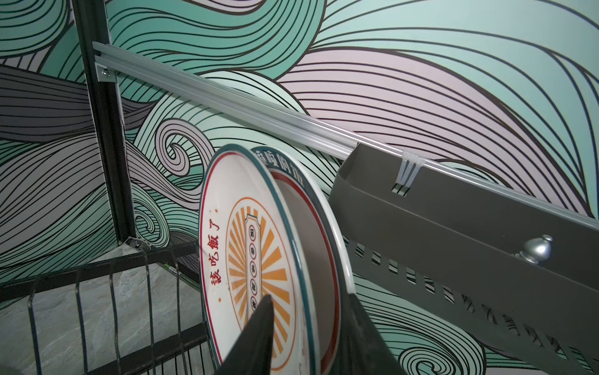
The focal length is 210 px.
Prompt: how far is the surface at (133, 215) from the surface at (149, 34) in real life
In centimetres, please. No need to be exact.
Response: 40 centimetres

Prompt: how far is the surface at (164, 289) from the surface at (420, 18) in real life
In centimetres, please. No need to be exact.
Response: 60 centimetres

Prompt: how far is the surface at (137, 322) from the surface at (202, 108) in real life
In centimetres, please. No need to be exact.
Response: 38 centimetres

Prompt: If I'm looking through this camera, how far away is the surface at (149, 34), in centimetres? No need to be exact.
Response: 34 centimetres

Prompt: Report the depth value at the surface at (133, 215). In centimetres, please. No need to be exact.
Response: 53 centimetres

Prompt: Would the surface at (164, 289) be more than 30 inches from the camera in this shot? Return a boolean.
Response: false

